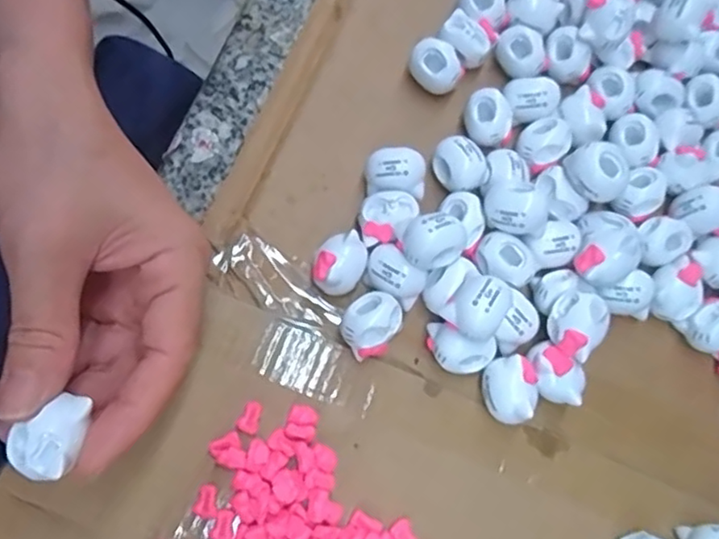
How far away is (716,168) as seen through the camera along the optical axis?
0.29 metres

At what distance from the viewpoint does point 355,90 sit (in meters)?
0.30

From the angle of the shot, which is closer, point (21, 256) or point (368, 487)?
point (21, 256)

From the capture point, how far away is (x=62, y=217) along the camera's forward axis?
7.36 inches

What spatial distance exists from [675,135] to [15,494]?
0.32 metres

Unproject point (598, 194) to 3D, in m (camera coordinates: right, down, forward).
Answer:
(0.101, -0.032, 0.264)

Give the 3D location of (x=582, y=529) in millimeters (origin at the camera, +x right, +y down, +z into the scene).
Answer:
(89, 105, 252)

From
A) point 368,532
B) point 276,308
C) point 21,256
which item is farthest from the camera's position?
point 276,308

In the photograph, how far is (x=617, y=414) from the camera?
0.890ft

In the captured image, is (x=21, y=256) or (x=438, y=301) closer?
(x=21, y=256)

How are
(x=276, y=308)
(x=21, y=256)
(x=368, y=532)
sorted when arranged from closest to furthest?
(x=21, y=256)
(x=368, y=532)
(x=276, y=308)

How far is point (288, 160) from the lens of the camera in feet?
0.91

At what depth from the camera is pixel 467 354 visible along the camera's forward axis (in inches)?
9.70

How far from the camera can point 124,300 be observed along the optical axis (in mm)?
222

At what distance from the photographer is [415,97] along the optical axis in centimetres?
29.8

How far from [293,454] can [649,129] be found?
0.22 m

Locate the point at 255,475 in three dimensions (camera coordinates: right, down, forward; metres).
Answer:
(-0.040, 0.079, 0.235)

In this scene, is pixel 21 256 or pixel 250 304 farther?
pixel 250 304

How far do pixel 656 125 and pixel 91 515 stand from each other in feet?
0.96

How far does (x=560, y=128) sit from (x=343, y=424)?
0.16 metres

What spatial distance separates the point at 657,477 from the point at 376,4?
0.825ft

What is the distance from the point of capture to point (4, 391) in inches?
7.09

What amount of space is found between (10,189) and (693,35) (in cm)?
30.0
